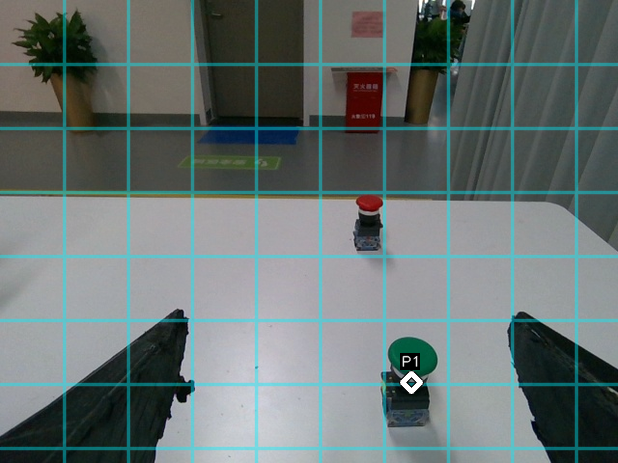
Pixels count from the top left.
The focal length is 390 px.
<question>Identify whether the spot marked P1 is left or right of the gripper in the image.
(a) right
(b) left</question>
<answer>a</answer>
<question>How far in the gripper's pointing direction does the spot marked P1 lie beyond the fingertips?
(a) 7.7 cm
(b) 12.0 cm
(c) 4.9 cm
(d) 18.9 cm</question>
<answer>b</answer>
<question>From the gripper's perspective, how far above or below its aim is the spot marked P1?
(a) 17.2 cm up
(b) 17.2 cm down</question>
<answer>b</answer>
